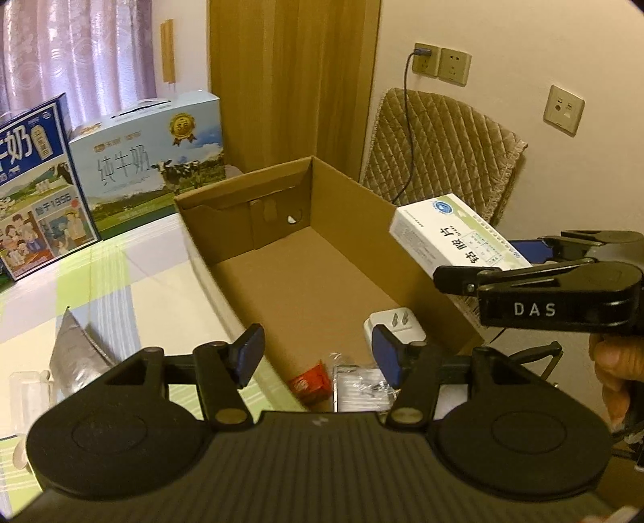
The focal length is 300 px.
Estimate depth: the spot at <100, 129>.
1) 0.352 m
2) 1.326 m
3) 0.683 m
1)
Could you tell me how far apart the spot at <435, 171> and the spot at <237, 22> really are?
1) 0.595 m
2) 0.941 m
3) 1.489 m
1)
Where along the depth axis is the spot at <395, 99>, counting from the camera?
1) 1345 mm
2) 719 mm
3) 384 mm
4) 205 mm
2)
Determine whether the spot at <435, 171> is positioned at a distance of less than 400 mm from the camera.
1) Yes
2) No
2)
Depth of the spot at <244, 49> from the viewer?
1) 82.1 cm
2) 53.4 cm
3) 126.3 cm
2)
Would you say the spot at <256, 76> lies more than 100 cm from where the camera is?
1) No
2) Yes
1)
